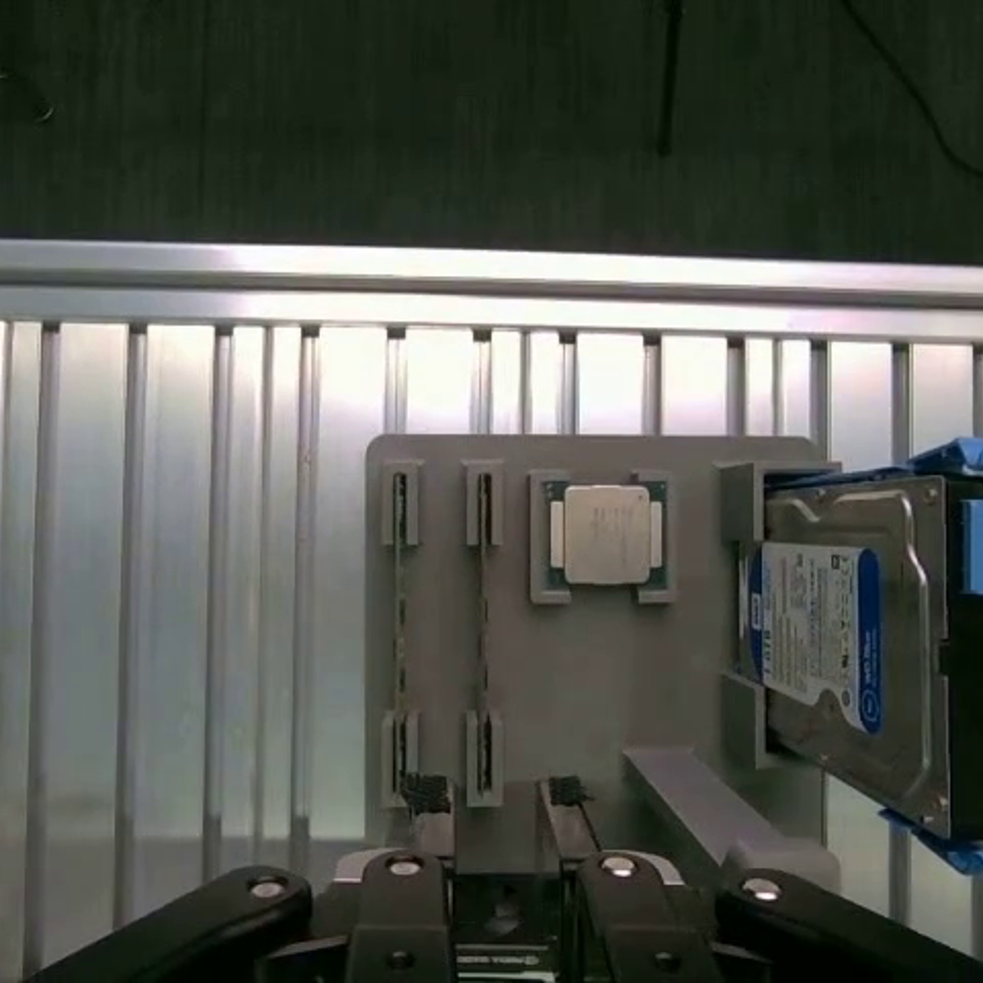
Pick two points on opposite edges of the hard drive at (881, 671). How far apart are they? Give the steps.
Actual span ≈ 10.1 cm
Endpoints: (879, 478), (883, 803)
Apparent span = √((883 - 879)² + (803 - 478)²) = 325 px
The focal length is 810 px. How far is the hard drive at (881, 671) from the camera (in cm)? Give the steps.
Depth = focal length · actual span / apparent span = 810 · 10.1 / 325 = 25.2 cm
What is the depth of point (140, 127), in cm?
121.0
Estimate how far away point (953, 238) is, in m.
1.271
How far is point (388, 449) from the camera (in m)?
0.367
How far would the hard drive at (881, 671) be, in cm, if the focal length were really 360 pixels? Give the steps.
Depth = focal length · actual span / apparent span = 360 · 10.1 / 325 = 11.2 cm
